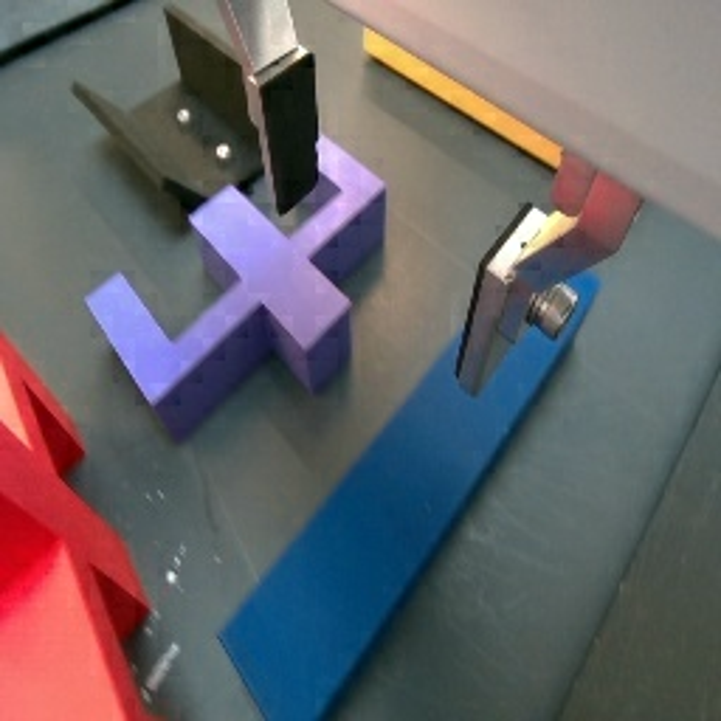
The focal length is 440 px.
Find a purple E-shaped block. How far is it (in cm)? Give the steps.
Pixel: (283, 297)
Edge pixels: (134, 375), (384, 217)
Span in pixels = sqrt((384 - 134)^2 + (375 - 217)^2) = 296 px
True span ≈ 15.2 cm
Depth = focal length * true span / span in pixels = 440 * 15.2 / 296 = 22.6 cm
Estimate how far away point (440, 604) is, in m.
0.182
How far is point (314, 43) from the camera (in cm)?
38.8
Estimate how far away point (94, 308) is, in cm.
21.8
